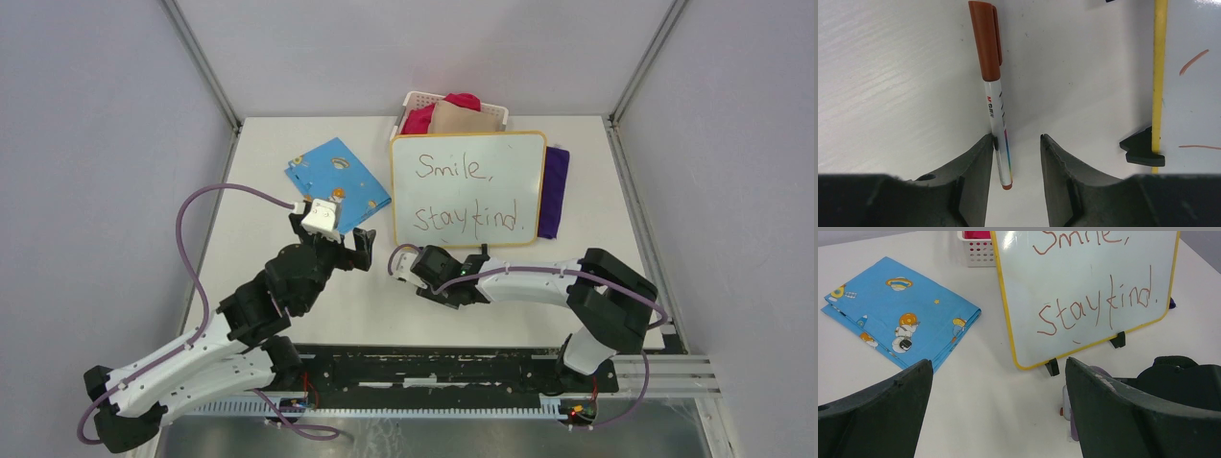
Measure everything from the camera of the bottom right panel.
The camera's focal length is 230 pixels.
In the photo, the whiteboard at [1069, 277] is found to the right of the gripper.
